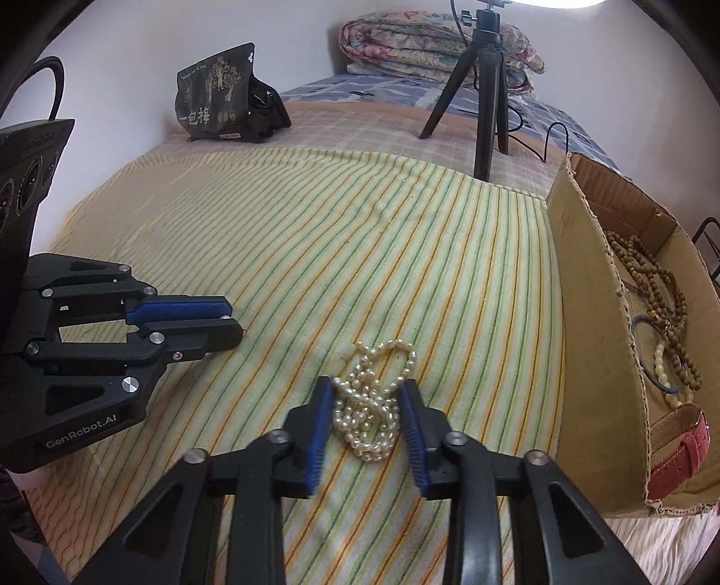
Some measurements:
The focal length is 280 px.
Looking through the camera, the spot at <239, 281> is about 16 centimeters away.
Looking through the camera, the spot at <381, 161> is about 24 centimeters away.
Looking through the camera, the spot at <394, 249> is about 17 centimeters away.
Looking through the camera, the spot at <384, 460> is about 10 centimeters away.
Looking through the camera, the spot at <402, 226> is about 19 centimeters away.
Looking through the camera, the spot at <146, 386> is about 8 centimeters away.
